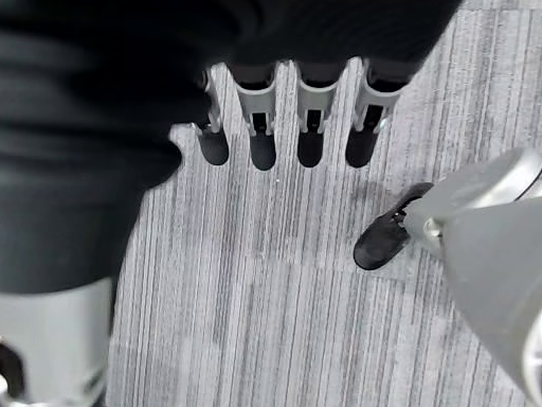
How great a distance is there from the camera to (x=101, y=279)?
0.219 ft

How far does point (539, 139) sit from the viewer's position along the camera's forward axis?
526 mm

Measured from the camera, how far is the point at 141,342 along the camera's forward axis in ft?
2.174

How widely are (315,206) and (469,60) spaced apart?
1.095ft

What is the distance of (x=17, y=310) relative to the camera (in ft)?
0.200

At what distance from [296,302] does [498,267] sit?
465mm

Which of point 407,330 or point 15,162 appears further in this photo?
point 407,330

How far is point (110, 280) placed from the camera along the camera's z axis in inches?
2.79

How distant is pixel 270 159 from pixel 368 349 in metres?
0.499

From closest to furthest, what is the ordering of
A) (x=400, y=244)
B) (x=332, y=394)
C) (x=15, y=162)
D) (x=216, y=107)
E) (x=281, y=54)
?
(x=15, y=162)
(x=281, y=54)
(x=216, y=107)
(x=400, y=244)
(x=332, y=394)

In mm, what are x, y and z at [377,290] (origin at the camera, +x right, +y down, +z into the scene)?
(184, 152, 572)

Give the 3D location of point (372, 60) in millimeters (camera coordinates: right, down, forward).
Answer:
(26, -37, 89)

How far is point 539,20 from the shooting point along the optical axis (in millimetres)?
529

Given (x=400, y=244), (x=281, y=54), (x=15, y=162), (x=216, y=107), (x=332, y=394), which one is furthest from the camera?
(x=332, y=394)

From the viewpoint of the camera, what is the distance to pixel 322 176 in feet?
1.940

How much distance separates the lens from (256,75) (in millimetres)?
131

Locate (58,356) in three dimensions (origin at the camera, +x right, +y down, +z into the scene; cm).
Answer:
(-4.4, 3.2, 6.7)

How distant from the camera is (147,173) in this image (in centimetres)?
6.2

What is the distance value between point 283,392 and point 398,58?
2.142 feet

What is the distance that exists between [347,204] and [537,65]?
35.4 centimetres

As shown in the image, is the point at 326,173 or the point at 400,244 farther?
the point at 326,173

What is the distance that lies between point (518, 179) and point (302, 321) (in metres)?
0.436

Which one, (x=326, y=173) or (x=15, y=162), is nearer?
(x=15, y=162)
